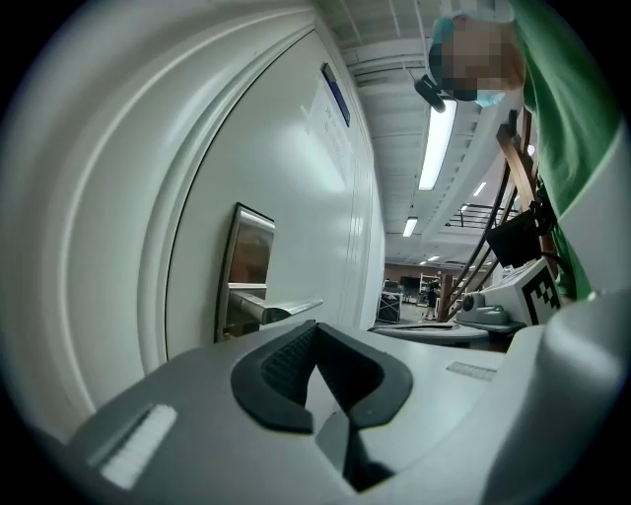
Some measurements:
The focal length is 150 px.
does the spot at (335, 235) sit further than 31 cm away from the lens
yes
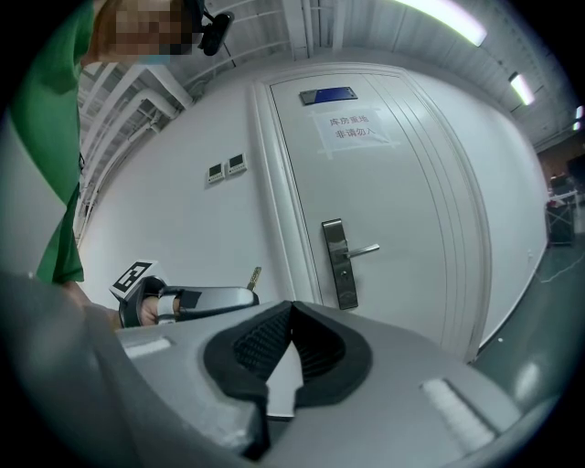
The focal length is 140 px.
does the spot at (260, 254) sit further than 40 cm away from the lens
yes
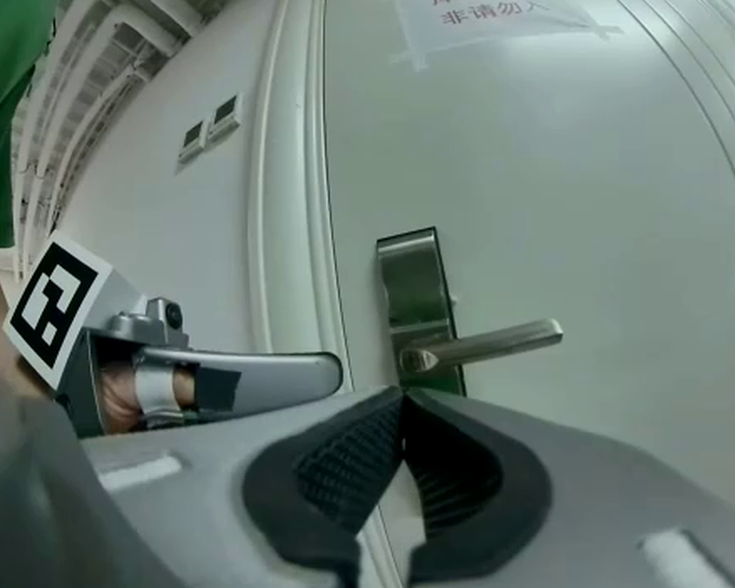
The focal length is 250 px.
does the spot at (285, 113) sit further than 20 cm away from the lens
yes
